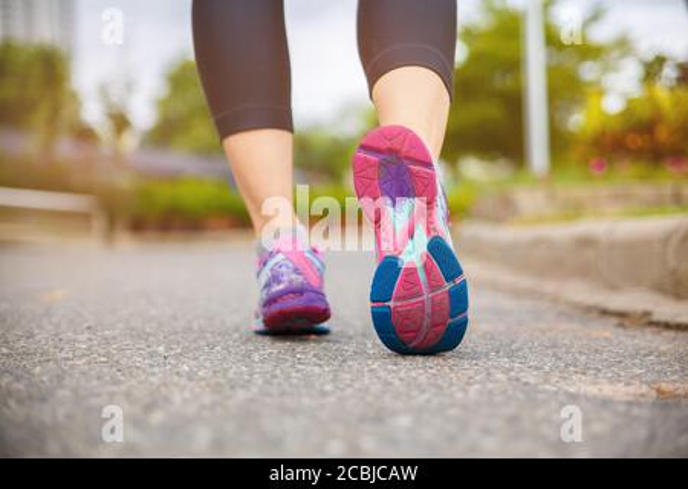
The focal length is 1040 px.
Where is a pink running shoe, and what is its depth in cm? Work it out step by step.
Position in the image: (408, 245)
Edge pixels: (387, 126), (430, 352)
Apparent span = sqrt((430 - 387)^2 + (352 - 126)^2) = 230 px
Actual span ≈ 22.5 cm
Distance from the camera = focal length * actual span / apparent span = 1040 * 22.5 / 230 = 101.7 cm
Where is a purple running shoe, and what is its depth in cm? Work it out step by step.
Position in the image: (291, 289)
Edge pixels: (288, 236), (294, 333)
Apparent span = sqrt((294 - 288)^2 + (333 - 236)^2) = 97 px
Actual span ≈ 10.7 cm
Distance from the camera = focal length * actual span / apparent span = 1040 * 10.7 / 97 = 114.7 cm
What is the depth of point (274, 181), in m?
1.154
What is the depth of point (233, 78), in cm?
116.1
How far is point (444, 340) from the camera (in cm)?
103.5
